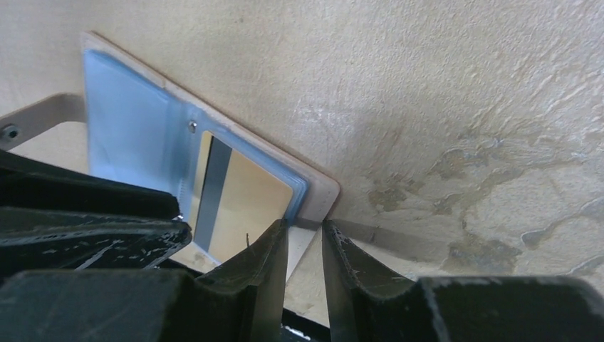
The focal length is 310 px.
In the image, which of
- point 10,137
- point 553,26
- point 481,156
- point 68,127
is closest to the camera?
point 553,26

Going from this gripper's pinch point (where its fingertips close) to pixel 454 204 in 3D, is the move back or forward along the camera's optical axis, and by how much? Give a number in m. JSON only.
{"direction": "back", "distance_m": 0.028}

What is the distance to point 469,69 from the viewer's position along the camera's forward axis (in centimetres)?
9.8

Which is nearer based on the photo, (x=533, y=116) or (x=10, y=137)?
(x=533, y=116)

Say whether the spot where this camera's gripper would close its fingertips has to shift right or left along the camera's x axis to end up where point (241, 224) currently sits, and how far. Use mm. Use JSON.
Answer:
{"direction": "left", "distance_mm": 35}

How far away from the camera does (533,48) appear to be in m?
0.089

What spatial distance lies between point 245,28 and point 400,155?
80 mm

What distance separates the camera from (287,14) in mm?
115

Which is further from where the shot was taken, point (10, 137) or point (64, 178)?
point (10, 137)

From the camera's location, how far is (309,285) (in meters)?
0.182

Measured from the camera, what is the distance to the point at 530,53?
9.0 cm

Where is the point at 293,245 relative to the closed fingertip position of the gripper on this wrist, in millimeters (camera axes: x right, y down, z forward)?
(-6, 12, 22)

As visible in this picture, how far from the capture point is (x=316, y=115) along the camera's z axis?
0.422 ft

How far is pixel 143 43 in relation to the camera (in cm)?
15.1

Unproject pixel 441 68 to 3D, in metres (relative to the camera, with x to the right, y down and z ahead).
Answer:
(0.044, -0.035, 0.101)

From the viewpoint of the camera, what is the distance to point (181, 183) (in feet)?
0.592

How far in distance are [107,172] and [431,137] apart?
20.4 centimetres

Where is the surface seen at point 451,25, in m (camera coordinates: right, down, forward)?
(0.044, -0.046, 0.095)

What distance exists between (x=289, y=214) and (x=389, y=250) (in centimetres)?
5.1

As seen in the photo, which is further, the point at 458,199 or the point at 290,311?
the point at 290,311

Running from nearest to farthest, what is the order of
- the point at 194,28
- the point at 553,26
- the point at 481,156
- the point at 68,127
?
1. the point at 553,26
2. the point at 481,156
3. the point at 194,28
4. the point at 68,127

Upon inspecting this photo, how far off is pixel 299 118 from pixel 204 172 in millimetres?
66

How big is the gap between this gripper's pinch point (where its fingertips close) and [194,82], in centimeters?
8.9

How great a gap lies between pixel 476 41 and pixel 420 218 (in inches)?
2.72

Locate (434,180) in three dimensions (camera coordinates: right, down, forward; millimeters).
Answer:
(49, 2, 120)

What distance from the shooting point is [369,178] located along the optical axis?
5.17 inches

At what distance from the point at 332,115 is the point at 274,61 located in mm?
32
